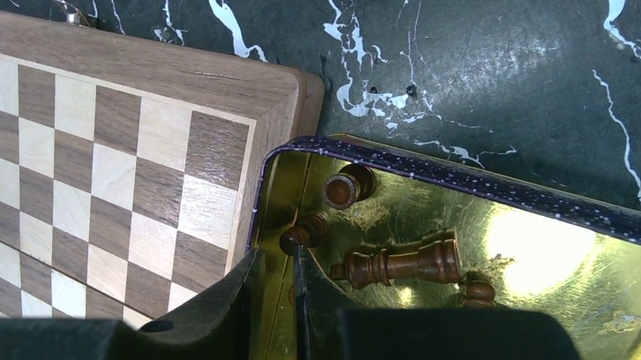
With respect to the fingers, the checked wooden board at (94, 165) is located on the left.
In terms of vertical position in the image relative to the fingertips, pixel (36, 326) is further down.
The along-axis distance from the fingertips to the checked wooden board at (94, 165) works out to 0.071 m.
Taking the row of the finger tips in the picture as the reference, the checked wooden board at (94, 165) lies above it.
